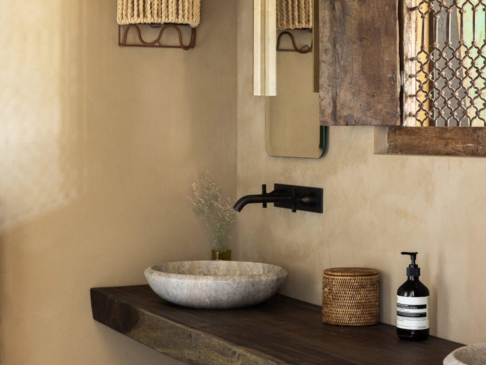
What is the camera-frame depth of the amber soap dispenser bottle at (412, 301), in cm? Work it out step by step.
Edges: (414, 251), (413, 340)
Actual size across the line of sight ≈ 20.5 cm
Apparent size = √((414 − 413)² + (340 − 251)²) = 89 px
Focal length ≈ 930 px
Depth = focal length × actual size / apparent size = 930 × 20.5 / 89 = 214.2 cm
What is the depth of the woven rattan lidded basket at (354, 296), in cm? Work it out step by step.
Edges: (350, 267), (350, 326)
Actual size across the line of sight ≈ 14.9 cm
Apparent size = 326 − 267 = 59 px
Depth = focal length × actual size / apparent size = 930 × 14.9 / 59 = 234.9 cm
